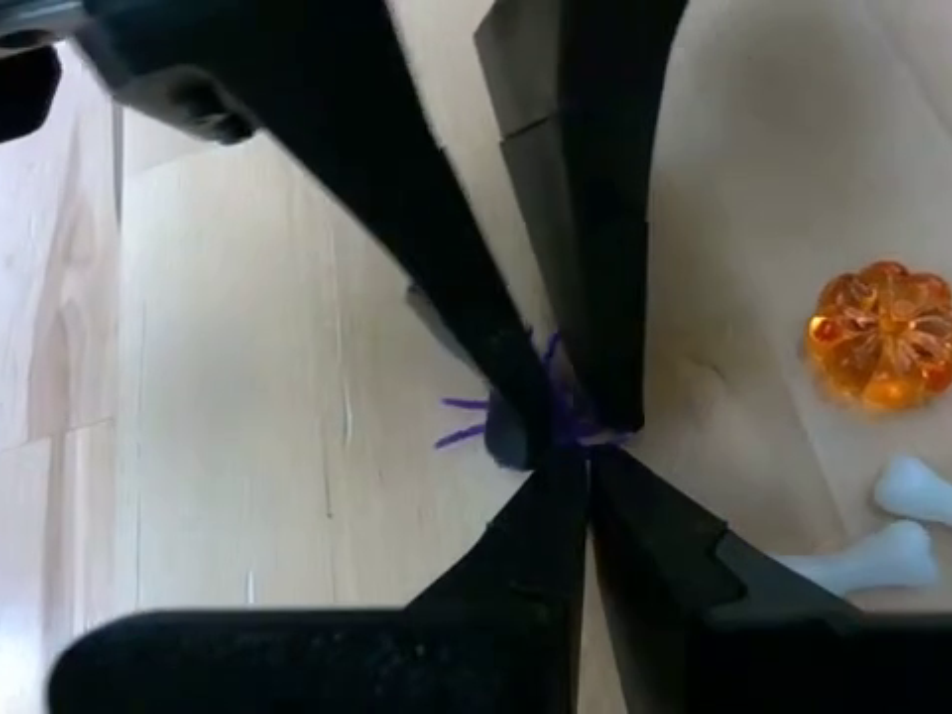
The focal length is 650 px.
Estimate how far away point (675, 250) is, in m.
0.12
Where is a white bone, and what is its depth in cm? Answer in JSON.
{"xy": [915, 494], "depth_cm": 9.6}
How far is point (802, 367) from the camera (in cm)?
10.7
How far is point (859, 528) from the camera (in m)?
0.10
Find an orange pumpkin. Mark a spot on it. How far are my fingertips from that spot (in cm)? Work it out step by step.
Where the fingertips would meet: pixel (591, 475), depth: about 11.0 cm
Orange pumpkin: pixel (889, 330), depth: about 9.9 cm
Forward = object depth - fingertip depth = 9.9 - 11.0 = -1.1 cm
Right of the fingertips: about 4.6 cm
Down from the fingertips: about -2.4 cm
Straight-line distance = sqrt(forward^2 + right^2 + down^2) = sqrt((-1.1)^2 + 4.6^2 + (-2.4)^2) = 5.3 cm
